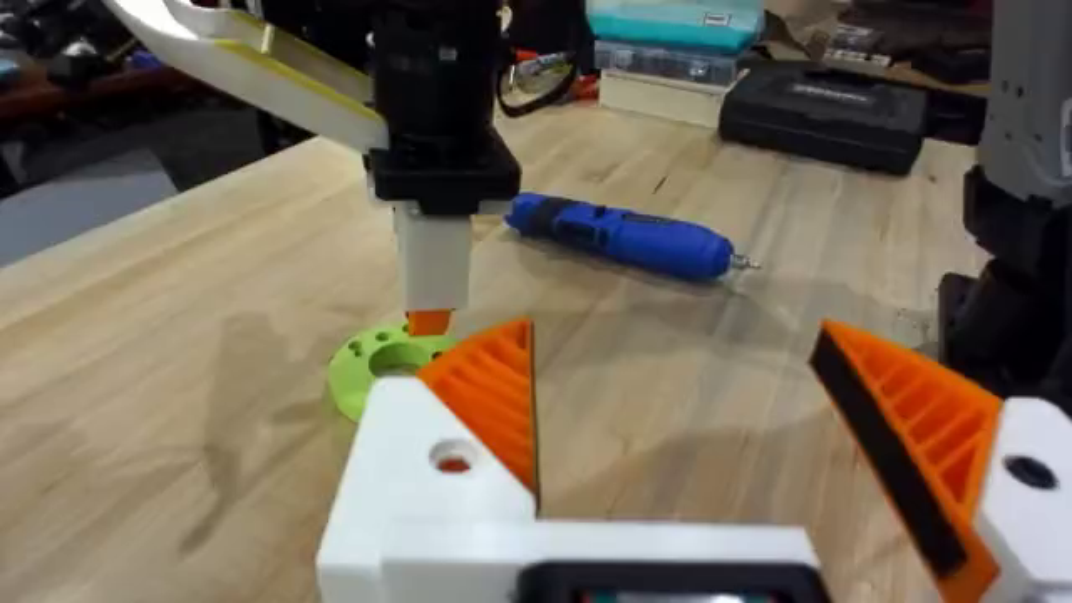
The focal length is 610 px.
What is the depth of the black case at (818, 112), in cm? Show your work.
Physical span: about 22.7 cm
Edges: (727, 93), (923, 134)
Span in the image = sqrt((923 - 727)^2 + (134 - 93)^2) = 200 px
Distance from the camera = focal length * physical span / span in the image = 610 * 22.7 / 200 = 69.2 cm
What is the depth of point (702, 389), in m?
0.410
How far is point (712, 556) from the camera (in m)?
0.085
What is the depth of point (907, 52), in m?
1.109
